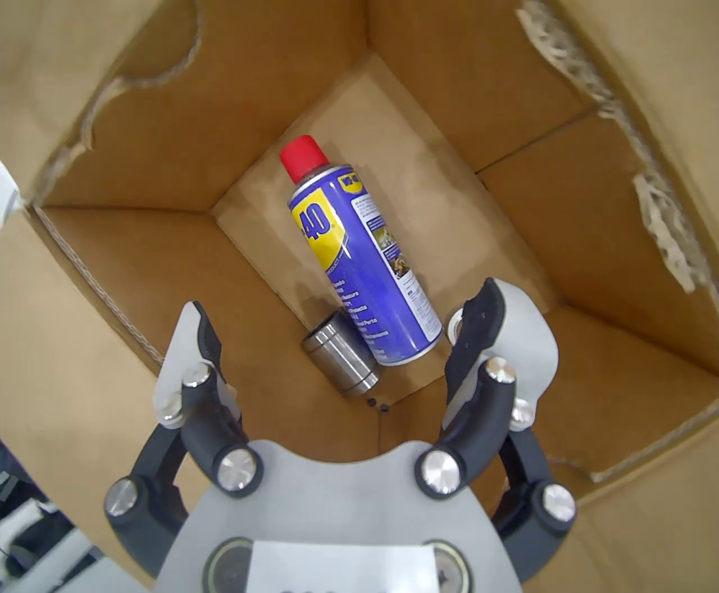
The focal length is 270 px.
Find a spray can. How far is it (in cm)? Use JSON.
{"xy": [340, 221], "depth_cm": 19.5}
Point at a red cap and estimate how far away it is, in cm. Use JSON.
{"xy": [300, 155], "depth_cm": 20.2}
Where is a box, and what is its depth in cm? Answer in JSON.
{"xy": [148, 122], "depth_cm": 14.2}
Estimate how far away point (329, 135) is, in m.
0.240
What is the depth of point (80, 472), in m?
0.142
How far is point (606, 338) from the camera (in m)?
0.180
